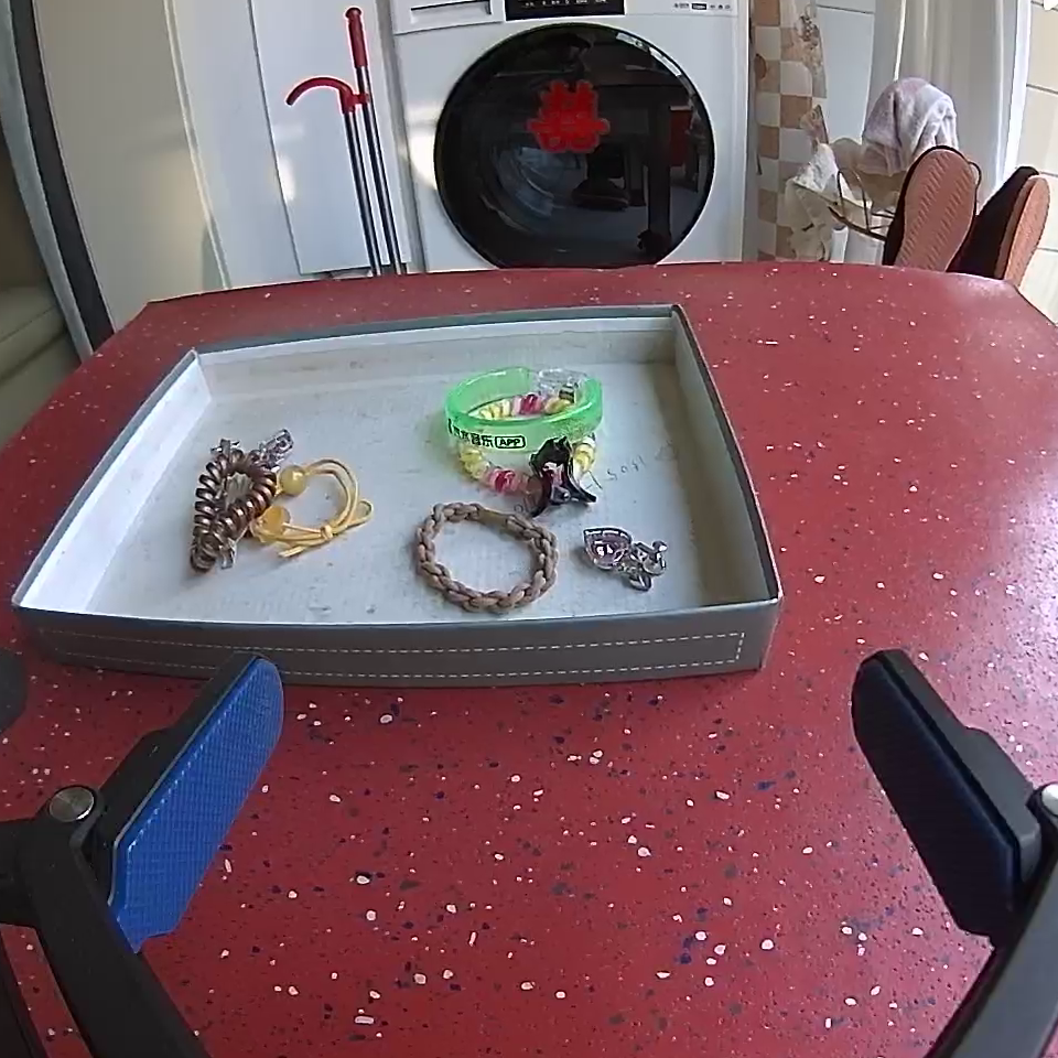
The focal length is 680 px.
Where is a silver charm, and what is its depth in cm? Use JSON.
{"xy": [611, 550], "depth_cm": 25.3}
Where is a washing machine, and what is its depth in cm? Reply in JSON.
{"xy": [573, 103], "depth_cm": 102.6}
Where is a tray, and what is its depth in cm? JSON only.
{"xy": [108, 595], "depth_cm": 25.2}
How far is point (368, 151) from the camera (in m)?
0.913
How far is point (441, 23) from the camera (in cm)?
94.5
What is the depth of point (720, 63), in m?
0.994
